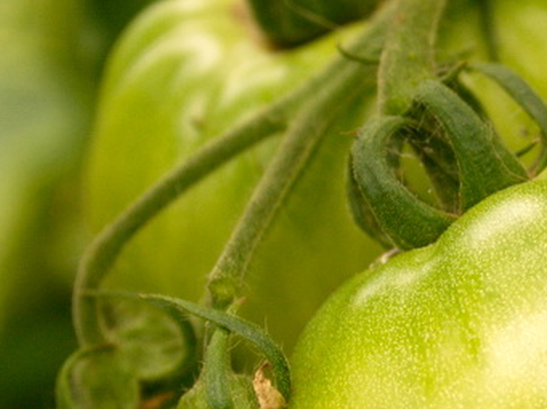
- What distance separates the tomato calyx seen at column 441, row 156 from the camera?
A) 22.8 cm
B) 10.9 cm
- A
- What distance separates the tomato stem seen at column 291, row 162 from the camera?
A) 11.5 cm
B) 2.9 cm
C) 5.8 cm
D) 22.9 cm
- D
- What distance separates the curly vine stem seen at column 230, row 145 from the camera?
A) 23.4 cm
B) 12.9 cm
- A
- What distance separates the large green tomato seen at column 244, row 74 from the camera?
A) 4.9 cm
B) 14.9 cm
C) 25.8 cm
D) 8.6 cm
- C
- What distance separates the spot at pixel column 523, row 295 from the camera?
A) 20.4 cm
B) 12.0 cm
C) 34.7 cm
- A
